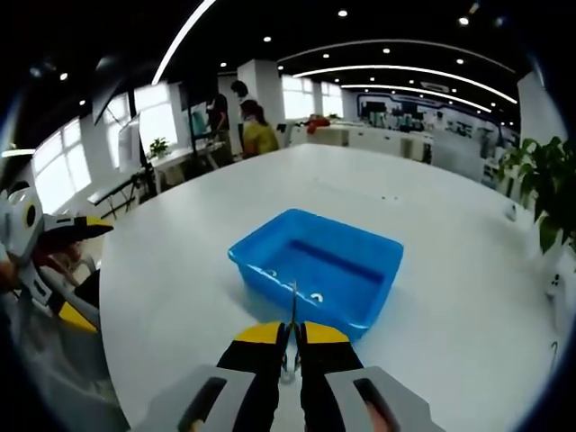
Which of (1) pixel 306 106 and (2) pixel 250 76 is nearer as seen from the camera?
(2) pixel 250 76

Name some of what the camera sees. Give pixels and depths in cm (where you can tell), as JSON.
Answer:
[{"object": "container", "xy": [315, 261], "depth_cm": 25.3}, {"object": "tweezers", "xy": [292, 310]}]

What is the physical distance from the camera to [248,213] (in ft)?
1.271

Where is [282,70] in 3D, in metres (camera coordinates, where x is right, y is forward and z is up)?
(-0.210, 3.810, 4.332)

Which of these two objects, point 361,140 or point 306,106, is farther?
point 306,106

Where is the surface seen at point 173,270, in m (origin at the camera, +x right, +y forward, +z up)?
(-0.186, 0.259, -0.064)

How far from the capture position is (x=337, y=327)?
143 millimetres

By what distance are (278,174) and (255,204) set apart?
0.220 metres

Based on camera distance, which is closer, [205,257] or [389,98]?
[205,257]

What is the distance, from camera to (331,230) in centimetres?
24.3

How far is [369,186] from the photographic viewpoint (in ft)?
1.529

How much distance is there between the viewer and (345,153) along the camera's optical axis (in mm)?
831

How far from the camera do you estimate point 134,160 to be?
554 mm

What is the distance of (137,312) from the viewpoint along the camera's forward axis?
185 millimetres

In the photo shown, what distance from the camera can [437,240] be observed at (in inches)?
10.30

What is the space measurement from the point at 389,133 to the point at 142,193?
3.100 m

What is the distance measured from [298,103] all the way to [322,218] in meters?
5.729

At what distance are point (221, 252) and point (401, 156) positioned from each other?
2.645 metres
